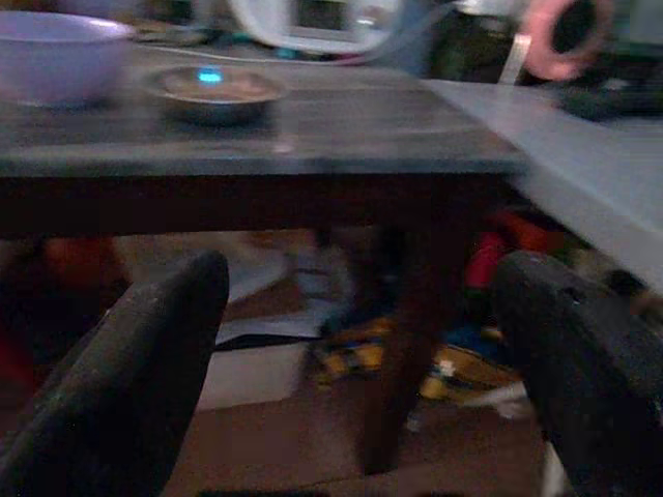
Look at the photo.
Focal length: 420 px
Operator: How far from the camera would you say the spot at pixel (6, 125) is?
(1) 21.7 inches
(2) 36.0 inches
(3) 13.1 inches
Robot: 3
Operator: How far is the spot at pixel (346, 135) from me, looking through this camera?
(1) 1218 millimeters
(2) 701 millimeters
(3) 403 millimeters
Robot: 3
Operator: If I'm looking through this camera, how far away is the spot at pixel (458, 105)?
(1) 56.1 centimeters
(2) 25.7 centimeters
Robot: 1
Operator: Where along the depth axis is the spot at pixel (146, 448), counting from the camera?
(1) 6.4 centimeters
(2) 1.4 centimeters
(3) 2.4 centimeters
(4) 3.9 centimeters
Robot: 1
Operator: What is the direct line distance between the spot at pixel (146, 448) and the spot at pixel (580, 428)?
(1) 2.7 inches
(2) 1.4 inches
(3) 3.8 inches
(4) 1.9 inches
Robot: 1
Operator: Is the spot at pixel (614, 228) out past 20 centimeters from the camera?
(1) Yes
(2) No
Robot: 1
